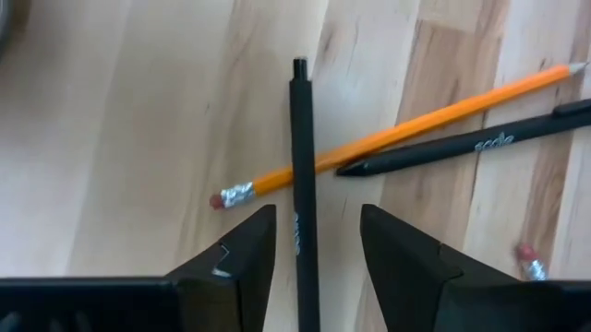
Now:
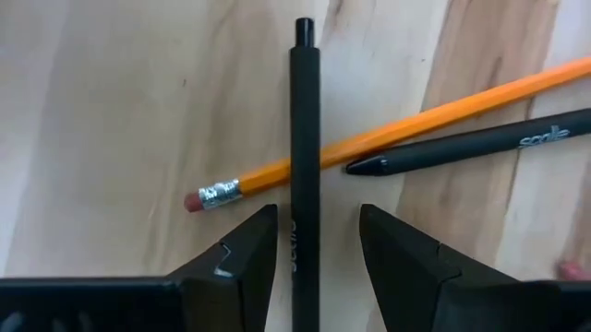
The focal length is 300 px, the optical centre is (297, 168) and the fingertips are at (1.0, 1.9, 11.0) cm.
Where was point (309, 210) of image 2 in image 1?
[307, 208]
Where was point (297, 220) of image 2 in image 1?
[299, 213]
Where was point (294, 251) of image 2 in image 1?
[297, 237]
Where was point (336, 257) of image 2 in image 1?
[331, 245]
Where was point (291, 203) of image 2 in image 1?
[293, 201]
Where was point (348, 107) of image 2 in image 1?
[337, 123]
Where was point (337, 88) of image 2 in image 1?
[328, 108]
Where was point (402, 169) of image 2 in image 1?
[382, 171]
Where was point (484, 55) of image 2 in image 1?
[444, 78]
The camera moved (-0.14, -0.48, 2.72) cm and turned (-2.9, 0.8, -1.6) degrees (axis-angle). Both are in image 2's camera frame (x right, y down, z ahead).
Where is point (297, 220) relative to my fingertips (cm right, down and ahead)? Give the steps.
Same point in image 1: (299, 213)
Lens distortion: small
Corrected for the turn = (299, 213) rotated by (2.9, -0.8, 1.6) degrees = (294, 198)
Parallax in y = 198 - 220 = -22 px
Pixels from centre = 198 - 168 = 30 px
Depth = (focal length * move down - pixels from centre * move ahead) / parallax = (300 * (-0.48) - 30 * 2.72) / (-22) = (-144 - 81.6) / (-22) = -225.6 / (-22) = 10.3 cm
Right of the camera = (x - centre x) * depth / focal length = (297 - 297) * 10.3 / 300 = 0.0 cm
Down from the camera = (y - centre y) * depth / focal length = (220 - 168) * 10.3 / 300 = 1.8 cm
Offset = (right, down, depth) - fingertips = (0.0, 1.8, 10.3) - (1.0, 1.9, 11.0) = (-1.0, -0.1, -0.7) cm
If I closed now, would that point be between the fingertips? yes
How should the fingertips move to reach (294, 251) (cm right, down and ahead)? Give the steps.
Same point in image 1: (297, 237)
Lens distortion: small
Corrected for the turn = (297, 237) rotated by (2.9, -0.8, 1.6) degrees = (291, 221)
Parallax in y = 221 - 251 = -30 px
Pixels from centre = 221 - 168 = 53 px
Depth = (focal length * move down - pixels from centre * move ahead) / parallax = (300 * (-0.48) - 53 * 2.72) / (-30) = (-144 - 144.16) / (-30) = -288.16 / (-30) = 9.6 cm
Right of the camera = (x - centre x) * depth / focal length = (294 - 297) * 9.6 / 300 = -0.1 cm
Down from the camera = (y - centre y) * depth / focal length = (251 - 168) * 9.6 / 300 = 2.7 cm
Offset = (right, down, depth) - fingertips = (-0.1, 2.7, 9.6) - (1.0, 1.9, 11.0) = (-1.1, 0.8, -1.4) cm
If I closed now, would that point be between the fingertips? yes
